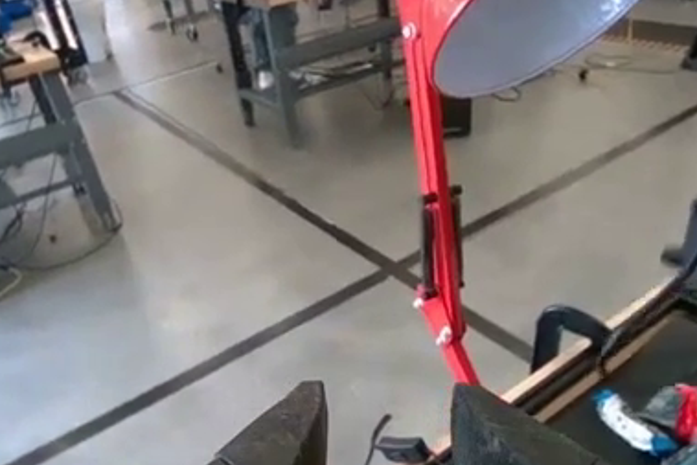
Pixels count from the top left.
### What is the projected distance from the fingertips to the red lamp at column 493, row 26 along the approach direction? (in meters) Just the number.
0.220

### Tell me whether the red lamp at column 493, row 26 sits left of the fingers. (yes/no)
no

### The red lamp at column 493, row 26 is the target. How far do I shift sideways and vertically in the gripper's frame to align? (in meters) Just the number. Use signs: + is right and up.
0.063, 0.086

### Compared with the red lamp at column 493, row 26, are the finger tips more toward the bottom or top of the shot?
bottom

